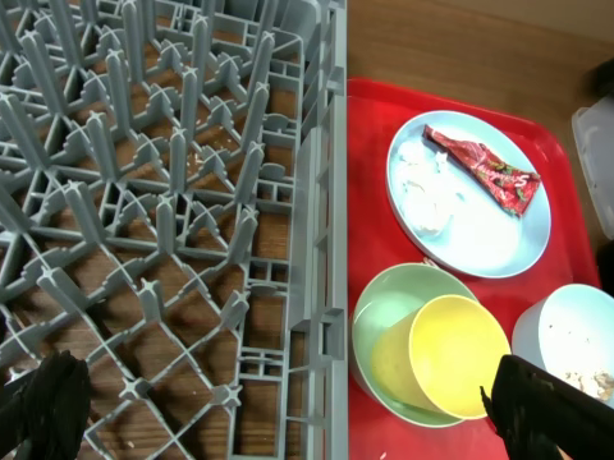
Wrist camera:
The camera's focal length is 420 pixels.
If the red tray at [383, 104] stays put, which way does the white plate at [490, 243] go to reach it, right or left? Left.
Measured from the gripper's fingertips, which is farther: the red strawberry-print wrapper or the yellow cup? The red strawberry-print wrapper.
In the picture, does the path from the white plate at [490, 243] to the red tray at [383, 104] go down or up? Up.
